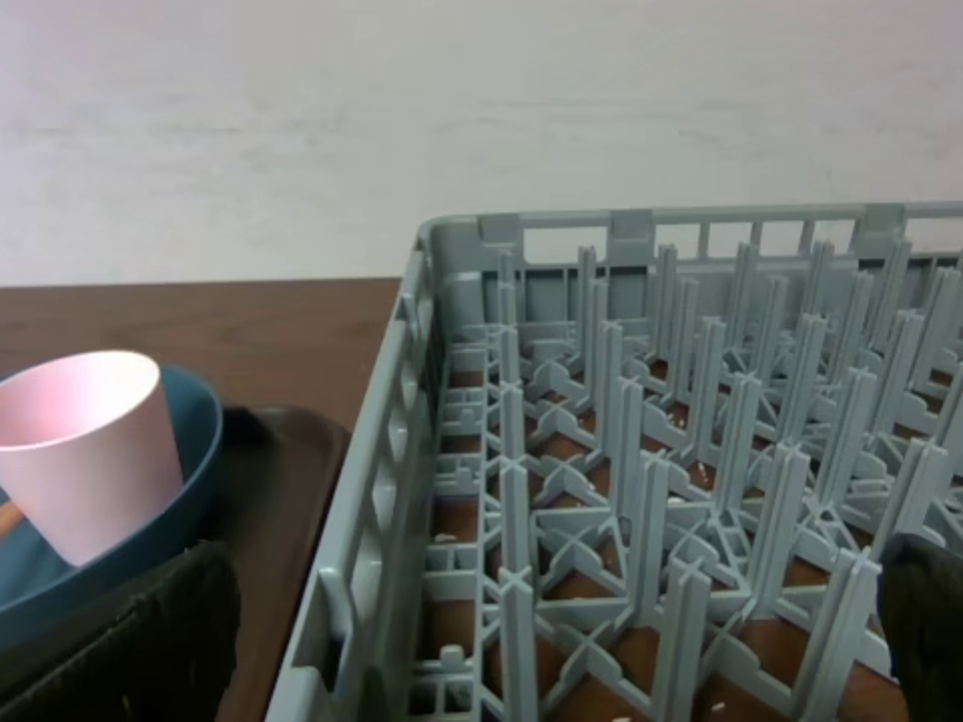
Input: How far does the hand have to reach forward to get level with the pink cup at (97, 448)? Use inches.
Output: Approx. 6.0 inches.
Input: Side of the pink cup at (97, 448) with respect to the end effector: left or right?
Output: Left.
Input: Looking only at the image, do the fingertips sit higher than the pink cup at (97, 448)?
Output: No.
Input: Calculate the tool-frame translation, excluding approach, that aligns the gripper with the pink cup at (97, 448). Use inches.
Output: 7.3 inches left, then 2.9 inches down.
